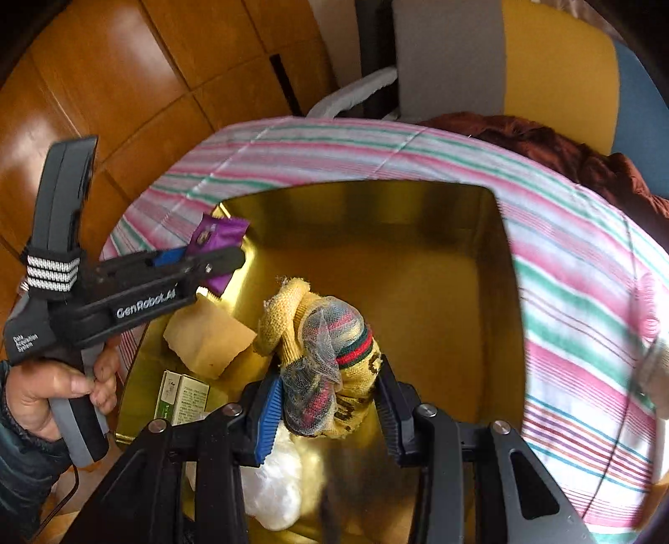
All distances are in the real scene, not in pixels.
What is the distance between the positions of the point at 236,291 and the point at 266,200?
0.098 meters

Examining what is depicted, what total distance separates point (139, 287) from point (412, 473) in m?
0.188

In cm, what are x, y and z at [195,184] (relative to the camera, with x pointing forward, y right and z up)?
(43.6, -26.8, 21.8)

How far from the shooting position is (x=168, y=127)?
594 mm

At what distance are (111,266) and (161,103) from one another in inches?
31.62

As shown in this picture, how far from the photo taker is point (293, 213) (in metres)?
0.256

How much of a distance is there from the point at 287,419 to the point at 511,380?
0.118m

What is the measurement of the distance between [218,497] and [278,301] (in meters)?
0.077

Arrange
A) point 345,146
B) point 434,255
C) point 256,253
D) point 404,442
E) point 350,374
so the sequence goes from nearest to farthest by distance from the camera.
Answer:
point 404,442
point 350,374
point 434,255
point 256,253
point 345,146

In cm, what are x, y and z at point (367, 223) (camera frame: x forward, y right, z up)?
(24.3, 3.8, 6.8)

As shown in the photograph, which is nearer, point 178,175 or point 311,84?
point 178,175

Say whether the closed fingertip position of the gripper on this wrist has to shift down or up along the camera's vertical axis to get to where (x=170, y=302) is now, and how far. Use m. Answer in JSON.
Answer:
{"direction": "up", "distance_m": 0.032}

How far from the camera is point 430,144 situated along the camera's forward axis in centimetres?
29.4

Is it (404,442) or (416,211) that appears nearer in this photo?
(404,442)

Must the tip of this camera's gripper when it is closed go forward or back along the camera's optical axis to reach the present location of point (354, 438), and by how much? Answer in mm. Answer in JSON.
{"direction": "forward", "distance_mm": 25}

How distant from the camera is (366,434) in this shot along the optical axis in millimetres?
153

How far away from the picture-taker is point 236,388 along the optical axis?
193 millimetres

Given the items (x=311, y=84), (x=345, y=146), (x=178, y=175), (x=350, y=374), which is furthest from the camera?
(x=311, y=84)

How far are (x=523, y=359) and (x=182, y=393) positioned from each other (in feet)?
0.738

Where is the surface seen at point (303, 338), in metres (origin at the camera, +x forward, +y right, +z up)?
(0.096, -0.009, -0.017)

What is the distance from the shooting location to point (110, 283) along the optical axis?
96 millimetres

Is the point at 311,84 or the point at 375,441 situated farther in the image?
the point at 311,84

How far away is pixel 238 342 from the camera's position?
19.3cm

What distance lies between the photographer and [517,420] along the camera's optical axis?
0.090 metres

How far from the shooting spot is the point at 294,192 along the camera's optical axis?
23.3 cm

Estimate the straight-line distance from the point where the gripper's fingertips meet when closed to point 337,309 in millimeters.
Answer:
40

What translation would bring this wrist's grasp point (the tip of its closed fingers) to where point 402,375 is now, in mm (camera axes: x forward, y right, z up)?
(38, 50, -21)
